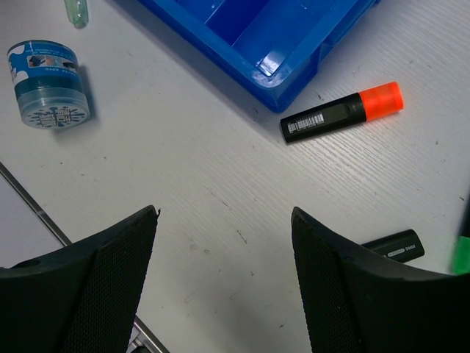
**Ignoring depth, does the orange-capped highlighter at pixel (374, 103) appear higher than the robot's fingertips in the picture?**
Yes.

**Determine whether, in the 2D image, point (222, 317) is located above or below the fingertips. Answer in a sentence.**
In the 2D image, point (222, 317) is below the fingertips.

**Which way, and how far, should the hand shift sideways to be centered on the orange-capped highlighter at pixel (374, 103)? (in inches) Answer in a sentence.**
The horizontal offset in the image from the tool tip to the orange-capped highlighter at pixel (374, 103) is 5.0 in right.

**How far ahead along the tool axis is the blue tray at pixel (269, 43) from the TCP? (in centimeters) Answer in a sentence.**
Counting only the direction the gripper points, the blue tray at pixel (269, 43) is ahead of the jaw tips by 20.2 cm.

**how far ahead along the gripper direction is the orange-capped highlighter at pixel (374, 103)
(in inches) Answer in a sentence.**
Measured along the approach axis, the fingertips are short of the orange-capped highlighter at pixel (374, 103) by 5.0 in.

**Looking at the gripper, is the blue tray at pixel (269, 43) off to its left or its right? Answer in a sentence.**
With the gripper as reference, the blue tray at pixel (269, 43) sits to the right.

